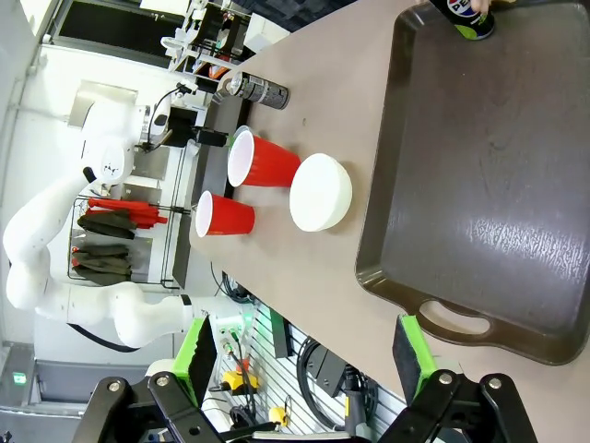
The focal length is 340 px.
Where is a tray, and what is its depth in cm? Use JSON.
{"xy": [477, 219], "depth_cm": 30.7}
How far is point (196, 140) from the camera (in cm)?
68.0
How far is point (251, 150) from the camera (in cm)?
53.5
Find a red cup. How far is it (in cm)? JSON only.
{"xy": [219, 216], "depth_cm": 66.9}
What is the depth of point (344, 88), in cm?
50.7
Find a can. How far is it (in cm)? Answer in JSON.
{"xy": [249, 87], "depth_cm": 60.1}
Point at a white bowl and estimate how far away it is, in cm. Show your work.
Location: (320, 197)
Edge pixels: (320, 153), (320, 230)
Size in the image = 230 - 153 = 77 px
Physical size ~ 10.9 cm
Depth = focal length * physical size / size in the image = 340 * 10.9 / 77 = 48.1 cm
